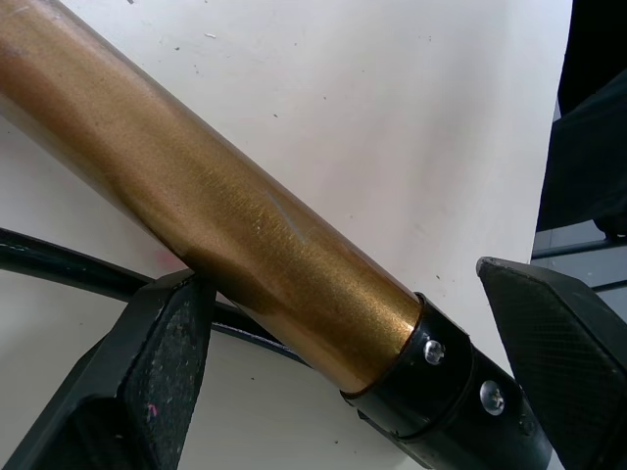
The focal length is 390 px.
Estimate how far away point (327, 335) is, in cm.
8.6
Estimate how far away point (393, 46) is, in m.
0.169
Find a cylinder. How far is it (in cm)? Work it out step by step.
Location: (72, 92)
Edges: (154, 233), (228, 143)
Size in the image = sqrt((228 - 154)^2 + (233 - 143)^2) = 117 px
Actual size ≈ 2.5 cm
Depth = focal length * actual size / size in the image = 390 * 2.5 / 117 = 8.3 cm
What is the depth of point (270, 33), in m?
0.145
